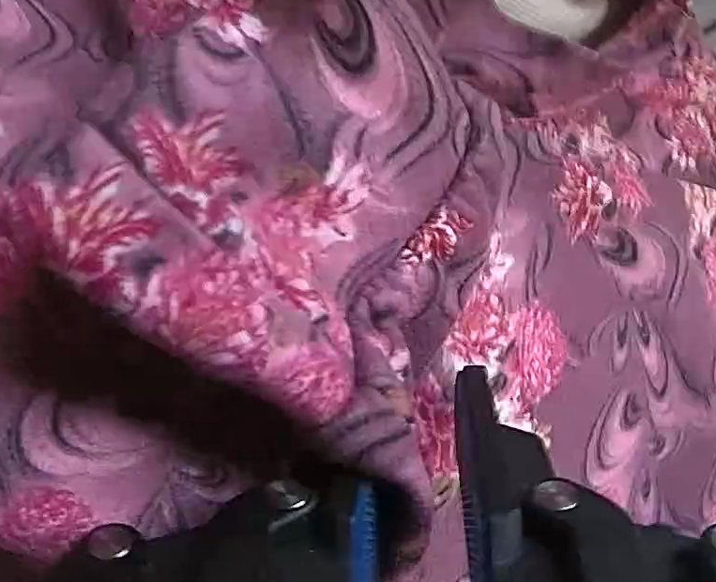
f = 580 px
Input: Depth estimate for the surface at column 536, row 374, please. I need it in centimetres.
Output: 13.6 cm
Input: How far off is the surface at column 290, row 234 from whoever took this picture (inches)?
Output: 3.7 in
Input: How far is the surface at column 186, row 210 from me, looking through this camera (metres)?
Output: 0.087 m
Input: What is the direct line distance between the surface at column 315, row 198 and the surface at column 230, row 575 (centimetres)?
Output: 6.1 cm
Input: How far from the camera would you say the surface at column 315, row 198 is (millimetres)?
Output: 98 mm
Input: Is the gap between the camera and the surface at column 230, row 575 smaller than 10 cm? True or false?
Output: True
